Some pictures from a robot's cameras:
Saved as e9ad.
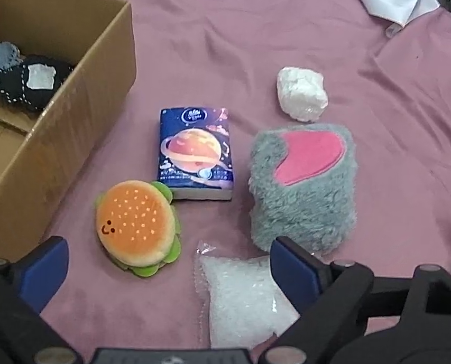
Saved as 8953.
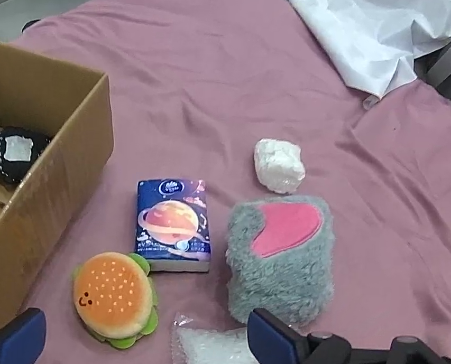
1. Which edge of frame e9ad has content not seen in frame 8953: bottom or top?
Bottom
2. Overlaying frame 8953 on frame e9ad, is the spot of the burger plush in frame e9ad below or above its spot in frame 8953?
Above
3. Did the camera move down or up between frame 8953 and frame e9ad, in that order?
Down
